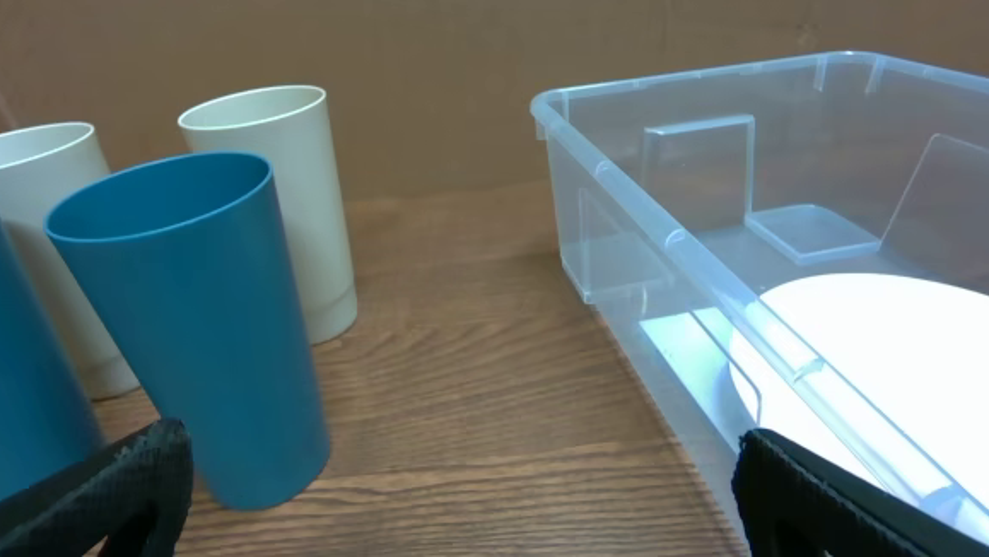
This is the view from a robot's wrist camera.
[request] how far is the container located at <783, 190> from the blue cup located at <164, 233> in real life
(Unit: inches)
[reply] Looks like 18.3 inches.
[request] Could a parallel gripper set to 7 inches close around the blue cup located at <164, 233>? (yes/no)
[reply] yes
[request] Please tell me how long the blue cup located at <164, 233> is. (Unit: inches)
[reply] close to 7.0 inches
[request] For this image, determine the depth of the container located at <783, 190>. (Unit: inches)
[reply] I'd estimate 18.5 inches.
